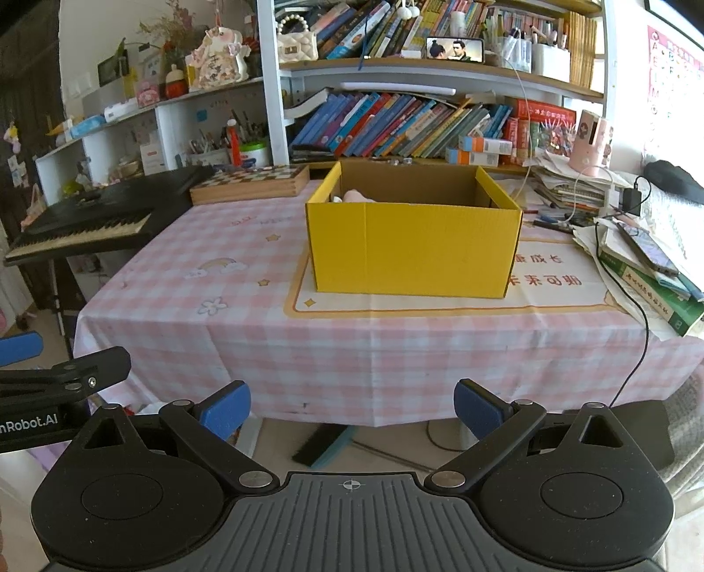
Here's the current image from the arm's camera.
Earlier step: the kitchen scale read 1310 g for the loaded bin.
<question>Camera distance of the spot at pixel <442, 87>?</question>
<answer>Around 719 mm.</answer>
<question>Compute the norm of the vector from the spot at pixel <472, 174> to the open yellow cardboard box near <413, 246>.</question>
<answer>Around 237 mm.</answer>
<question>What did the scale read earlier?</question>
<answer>The scale read 1310 g for the loaded bin.</answer>
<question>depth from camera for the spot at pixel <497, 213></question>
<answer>Around 318 mm.</answer>
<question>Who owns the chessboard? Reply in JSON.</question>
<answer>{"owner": null, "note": "can't tell from the photo"}</answer>
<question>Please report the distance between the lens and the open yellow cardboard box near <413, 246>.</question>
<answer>Around 354 mm.</answer>
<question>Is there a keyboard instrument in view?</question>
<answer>Yes, on the left.</answer>
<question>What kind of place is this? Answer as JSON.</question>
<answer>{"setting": "a cluttered room in what looks like a home, with bookshelves and a table"}</answer>
